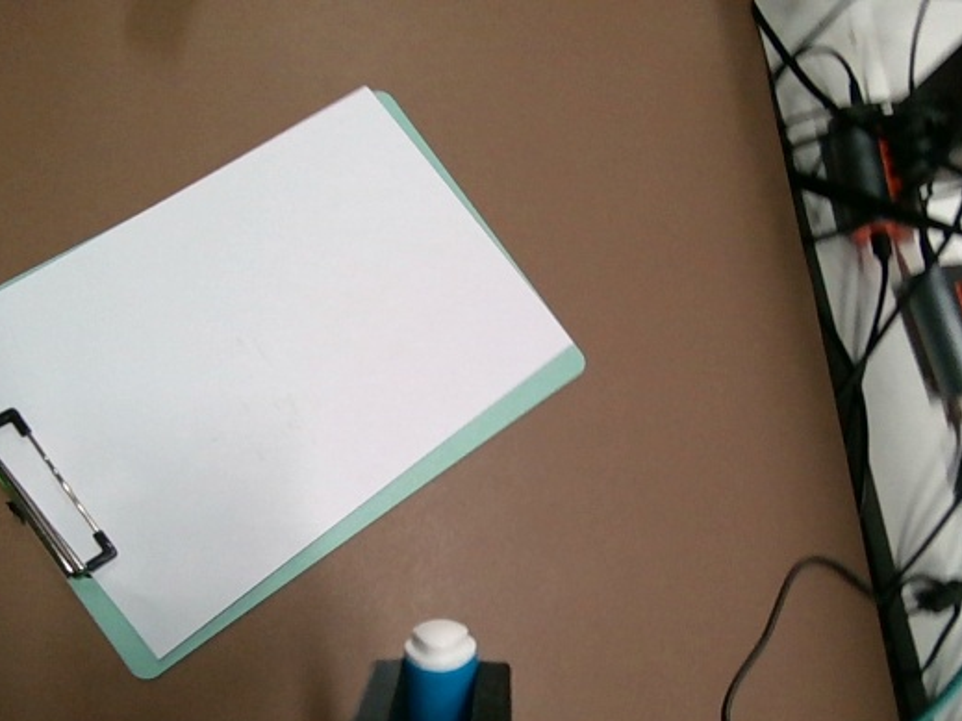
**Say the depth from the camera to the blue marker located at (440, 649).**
Depth: 15.1 cm.

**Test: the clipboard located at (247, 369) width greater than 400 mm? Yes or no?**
No.

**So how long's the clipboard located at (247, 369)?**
31.0 cm, roughly.

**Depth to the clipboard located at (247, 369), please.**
That's 40.5 cm.

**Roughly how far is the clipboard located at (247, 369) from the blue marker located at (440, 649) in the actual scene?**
approx 29.8 cm

